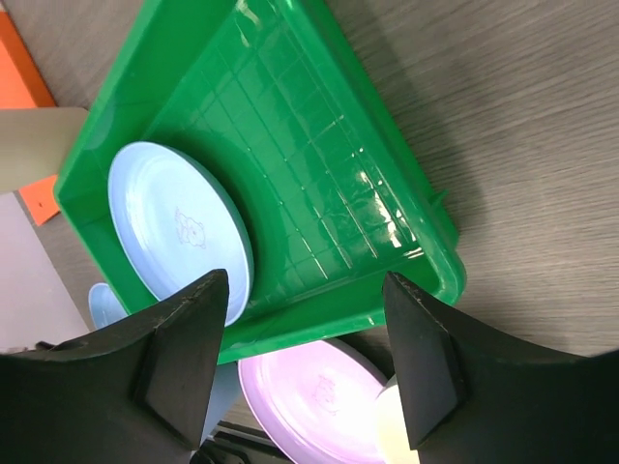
For alignment with the green plastic bin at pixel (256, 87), is a left correction of the hand required?
Answer:
Yes.
In 3D, how far are the fingertips from the lilac plate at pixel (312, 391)?
Answer:
0.28m.
What is the depth gap between the gripper fingertips and the green plastic bin, along the approach direction only?
Answer:
0.18m.
